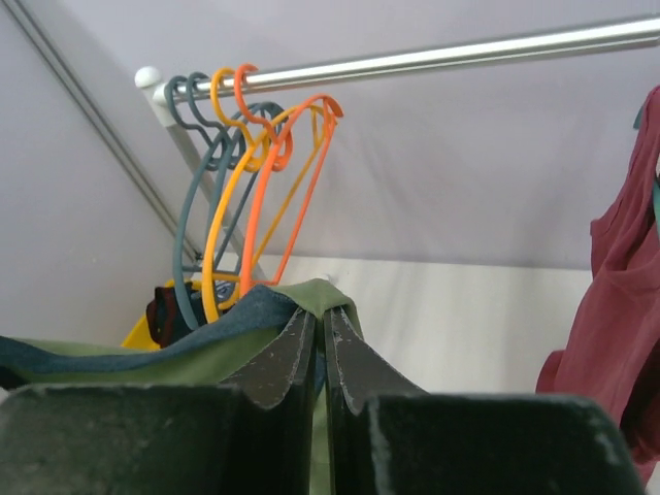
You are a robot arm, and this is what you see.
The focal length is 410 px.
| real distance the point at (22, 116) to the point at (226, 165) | 575 mm |
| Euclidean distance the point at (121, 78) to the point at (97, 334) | 562 mm |
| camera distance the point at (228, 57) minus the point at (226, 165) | 230 mm |
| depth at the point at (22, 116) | 756 mm |
